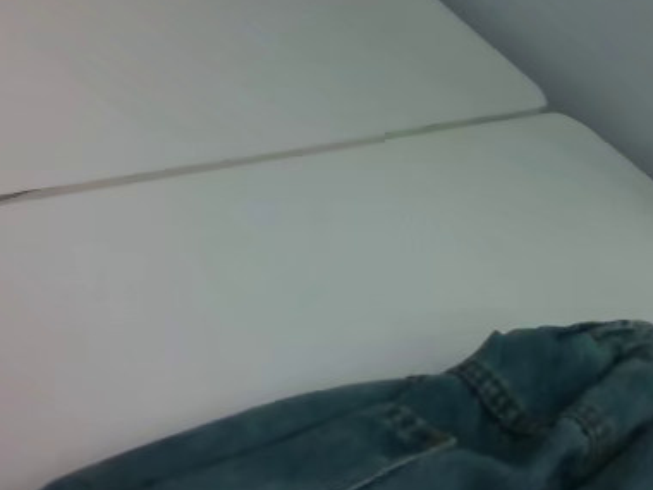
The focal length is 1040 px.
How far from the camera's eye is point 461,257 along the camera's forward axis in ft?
1.71

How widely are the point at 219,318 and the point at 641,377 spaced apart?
0.16 meters

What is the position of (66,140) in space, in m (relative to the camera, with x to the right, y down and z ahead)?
(-0.109, -0.044, 0.447)

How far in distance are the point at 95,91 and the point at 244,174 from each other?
0.08 m

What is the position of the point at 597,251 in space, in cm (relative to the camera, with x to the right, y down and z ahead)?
(15.5, 0.4, 59.3)

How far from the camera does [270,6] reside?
64.6cm

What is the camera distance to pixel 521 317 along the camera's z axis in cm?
50.3

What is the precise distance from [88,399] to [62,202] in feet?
0.33

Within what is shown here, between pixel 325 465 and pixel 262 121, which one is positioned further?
pixel 262 121

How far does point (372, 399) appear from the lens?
0.37m

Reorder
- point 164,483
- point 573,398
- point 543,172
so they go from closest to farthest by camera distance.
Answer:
point 164,483, point 573,398, point 543,172

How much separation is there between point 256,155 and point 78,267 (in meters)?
0.14

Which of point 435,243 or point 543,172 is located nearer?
point 435,243

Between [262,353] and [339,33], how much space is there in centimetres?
31.9

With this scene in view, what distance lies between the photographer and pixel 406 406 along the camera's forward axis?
1.215ft

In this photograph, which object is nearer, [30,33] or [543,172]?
[30,33]

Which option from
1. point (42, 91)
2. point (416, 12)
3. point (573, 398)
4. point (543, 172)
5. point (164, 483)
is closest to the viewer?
point (164, 483)

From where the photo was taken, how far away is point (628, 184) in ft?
2.27

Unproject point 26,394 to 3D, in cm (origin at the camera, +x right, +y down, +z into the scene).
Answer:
(-9.4, 4.7, 33.5)

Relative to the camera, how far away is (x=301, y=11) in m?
0.66

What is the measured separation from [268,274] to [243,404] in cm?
7.8

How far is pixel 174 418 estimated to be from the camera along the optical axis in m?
0.35

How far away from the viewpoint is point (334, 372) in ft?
1.34
